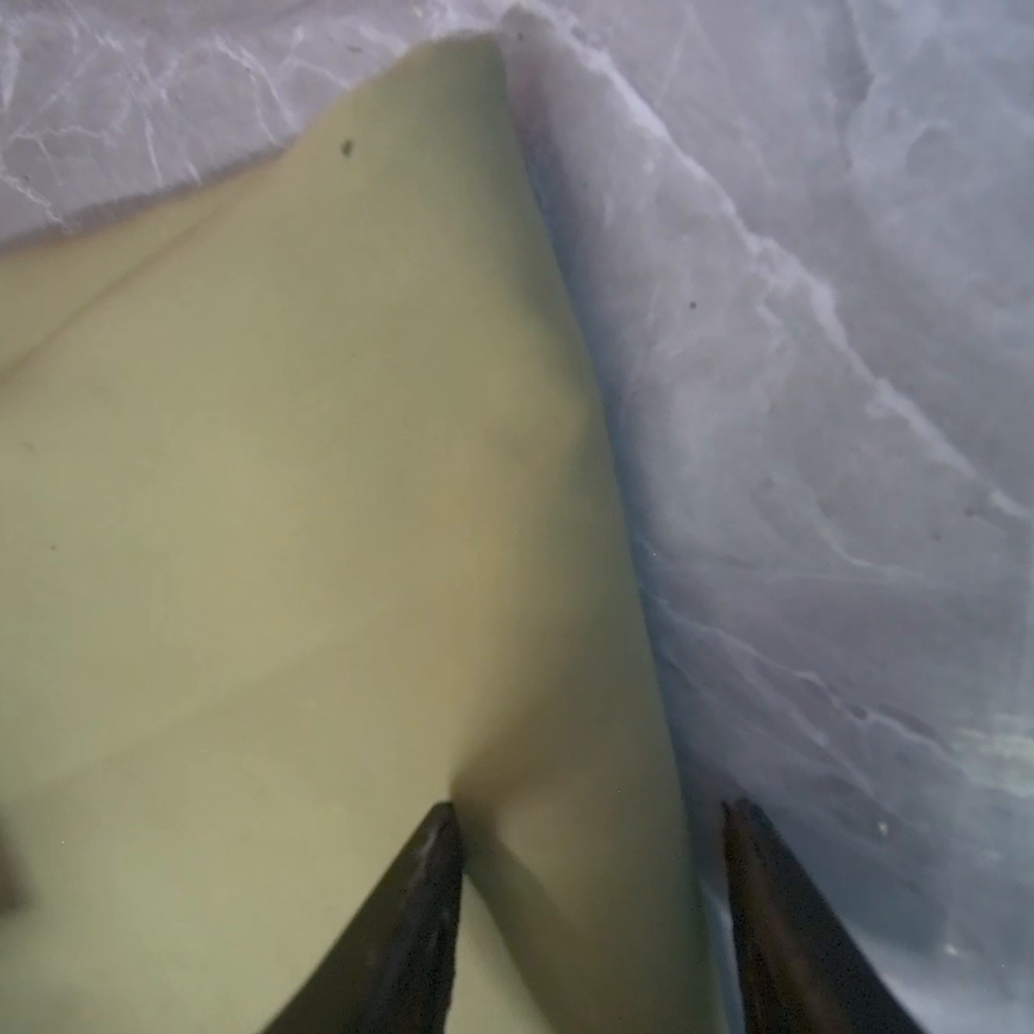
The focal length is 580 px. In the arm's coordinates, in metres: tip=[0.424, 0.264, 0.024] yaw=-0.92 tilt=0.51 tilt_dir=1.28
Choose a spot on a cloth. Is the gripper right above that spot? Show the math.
Cloth: pixel (233, 536)
Going straight down, the gripper lands at: (616, 800)
Gap right in the picture ≈ -0.069 m
Gap up in the picture ≈ 0.044 m
Picture right, in the arm's axes = (cos(yaw), sin(yaw)) = (cos(-0.92), sin(-0.92)) = (0.606, -0.796)
Picture up, in the arm's axes = (-sin(yaw), cos(yaw)) = (0.796, 0.606)
Move = gap right * picture right + gap up * picture up = -0.069 * (0.606, -0.796) + 0.044 * (0.796, 0.606) = (-0.007, 0.082) m
Target = tip + move = (0.424, 0.264) + (-0.007, 0.082) = (0.417, 0.346) m
Distance to move = sqrt((-0.007)^2 + 0.082^2) = 0.082 m
Lined up (within 0.02 m)? 0.082 >= 0.02, so no
